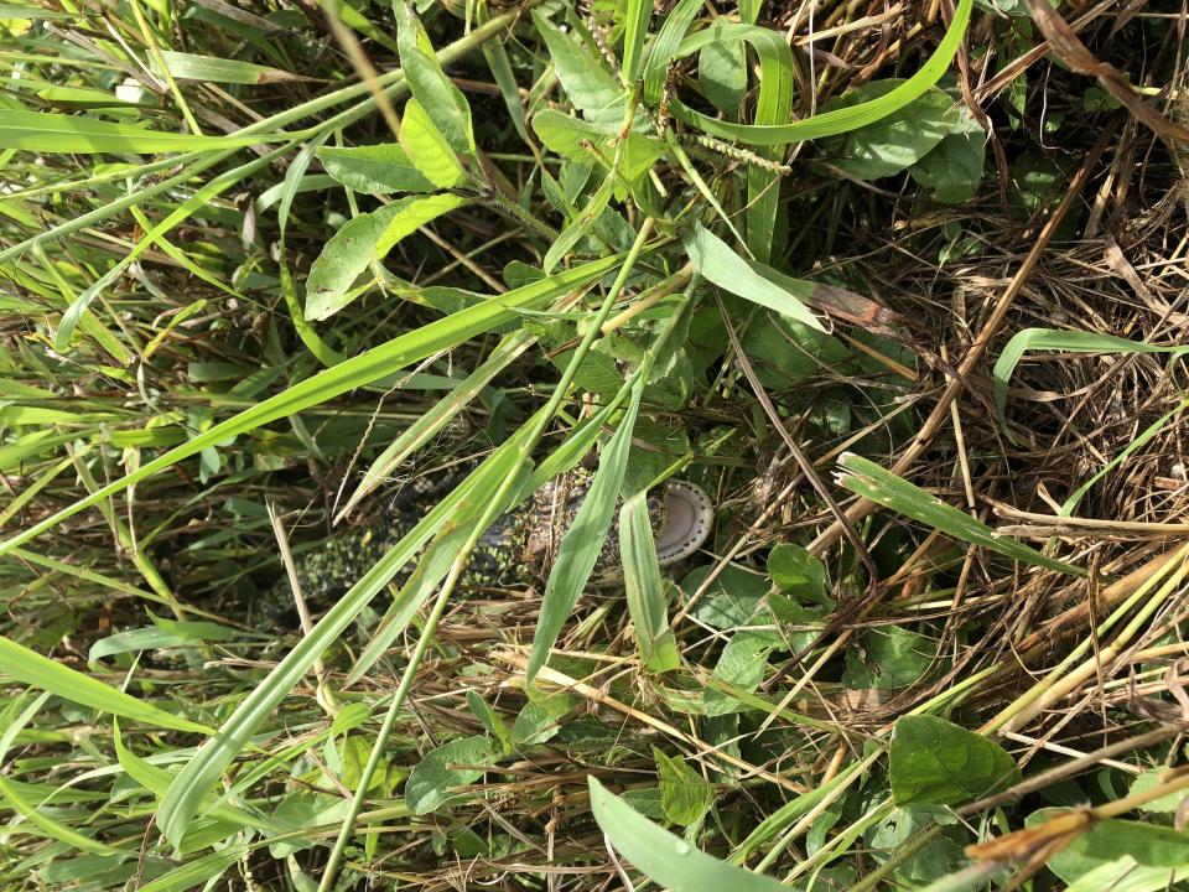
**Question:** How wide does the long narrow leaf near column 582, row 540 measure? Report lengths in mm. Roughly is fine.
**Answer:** 17mm.

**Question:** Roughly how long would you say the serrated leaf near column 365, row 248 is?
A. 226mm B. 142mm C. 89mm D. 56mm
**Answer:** C.

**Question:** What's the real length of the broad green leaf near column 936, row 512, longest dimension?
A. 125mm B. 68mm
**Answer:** A.

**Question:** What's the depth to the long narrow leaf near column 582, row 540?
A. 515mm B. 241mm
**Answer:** A.

